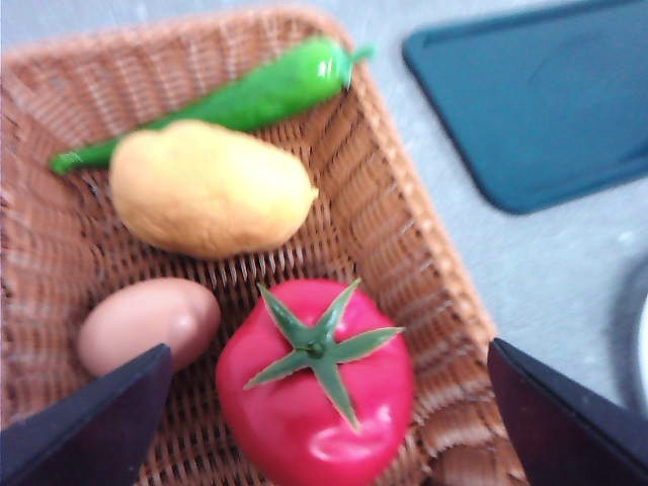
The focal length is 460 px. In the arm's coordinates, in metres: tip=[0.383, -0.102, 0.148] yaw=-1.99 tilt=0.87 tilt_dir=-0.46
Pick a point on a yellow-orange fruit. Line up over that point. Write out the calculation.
Yellow-orange fruit: at (209, 187)
Spot straight below the gripper: (329, 387)
Gap right in the picture ≈ -0.052 m
Gap up in the picture ≈ 0.087 m
Picture right, in the arm's axes = (cos(yaw), sin(yaw)) = (cos(-1.99), sin(-1.99)) = (-0.407, -0.913)
Picture up, in the arm's axes = (-sin(yaw), cos(yaw)) = (0.913, -0.407)
Move = gap right × picture right + gap up × picture up = -0.052 × (-0.407, -0.913) + 0.087 × (0.913, -0.407) = (0.101, 0.012) m
Goal = tip + move = (0.383, -0.102) + (0.101, 0.012) = (0.484, -0.090) m
Distance to move = √(0.101² + 0.012²) = 0.102 m
Lined up before the move (within 0.02 m)? 0.102 ≥ 0.02, so no
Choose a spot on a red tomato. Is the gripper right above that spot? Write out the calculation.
Red tomato: at (315, 396)
Spot straight below the gripper: (329, 387)
Gap right in the picture ≈ -0.004 m
Gap up in the picture ≈ -0.003 m
Picture right, in the arm's axes = (cos(yaw), sin(yaw)) = (cos(-1.99), sin(-1.99)) = (-0.407, -0.913)
Picture up, in the arm's axes = (-sin(yaw), cos(yaw)) = (0.913, -0.407)
Move = gap right × picture right + gap up × picture up = -0.004 × (-0.407, -0.913) + (-0.003) × (0.913, -0.407) = (-0.001, 0.005) m
Goal = tip + move = (0.383, -0.102) + (-0.001, 0.005) = (0.382, -0.097) m
Distance to move = √((-0.001)² + 0.005²) = 0.005 m
Lined up (within 0.02 m)? 0.005 < 0.02, so yes
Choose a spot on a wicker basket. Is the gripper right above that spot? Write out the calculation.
Wicker basket: at (406, 233)
Spot straight below the gripper: (329, 387)
Gap right in the picture ≈ 0.039 m
Gap up in the picture ≈ 0.078 m
Picture right, in the arm's axes = (cos(yaw), sin(yaw)) = (cos(-1.99), sin(-1.99)) = (-0.407, -0.913)
Picture up, in the arm's axes = (-sin(yaw), cos(yaw)) = (0.913, -0.407)
Move = gap right × picture right + gap up × picture up = 0.039 × (-0.407, -0.913) + 0.078 × (0.913, -0.407) = (0.055, -0.067) m
Goal = tip + move = (0.383, -0.102) + (0.055, -0.067) = (0.438, -0.169) m
Distance to move = √(0.055² + (-0.067)²) = 0.087 m
Lined up (within 0.02 m)? 0.087 ≥ 0.02, so no
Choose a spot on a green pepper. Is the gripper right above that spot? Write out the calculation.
Green pepper: at (243, 100)
Spot straight below the gripper: (329, 387)
Gap right in the picture ≈ -0.044 m
Gap up in the picture ≈ 0.152 m
Picture right, in the arm's axes = (cos(yaw), sin(yaw)) = (cos(-1.99), sin(-1.99)) = (-0.407, -0.913)
Picture up, in the arm's axes = (-sin(yaw), cos(yaw)) = (0.913, -0.407)
Move = gap right × picture right + gap up × picture up = -0.044 × (-0.407, -0.913) + 0.152 × (0.913, -0.407) = (0.157, -0.022) m
Goal = tip + move = (0.383, -0.102) + (0.157, -0.022) = (0.540, -0.124) m
Distance to move = √(0.157² + (-0.022)²) = 0.159 m
Lined up (within 0.02 m)? 0.159 ≥ 0.02, so no
